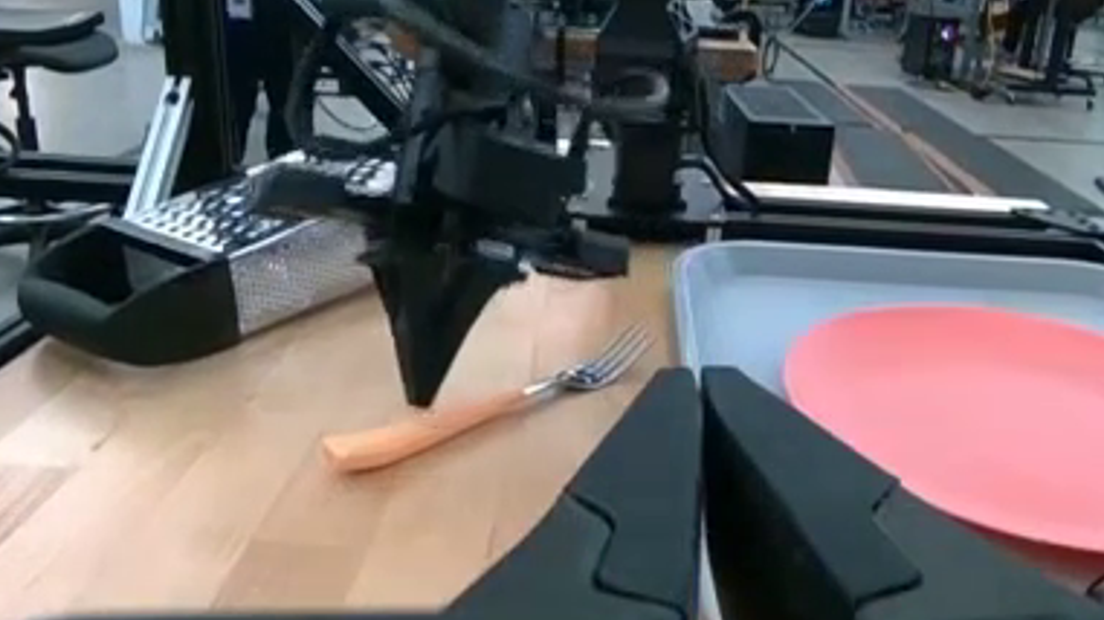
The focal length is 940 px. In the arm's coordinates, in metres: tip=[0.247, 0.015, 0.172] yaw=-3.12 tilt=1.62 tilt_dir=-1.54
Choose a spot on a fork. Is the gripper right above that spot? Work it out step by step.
Fork: at (479, 407)
Where the gripper would land: below the picture
Offset right in the picture ≈ -0.079 m
Offset up in the picture ≈ 0.342 m
Picture right, in the arm's axes = (cos(yaw), sin(yaw)) = (cos(-3.12), sin(-3.12)) = (-1.000, -0.022)
Picture up, in the arm's axes = (-sin(yaw), cos(yaw)) = (0.022, -1.000)
Move = offset right × picture right + offset up × picture up = -0.079 × (-1.000, -0.022) + 0.342 × (0.022, -1.000) = (0.087, -0.340) m
New position = tip + move = (0.247, 0.015) + (0.087, -0.340) = (0.334, -0.325) m
Length of the move = √(0.087² + (-0.340)²) = 0.351 m
Lined up (within 0.02 m)? 0.351 ≥ 0.02, so no
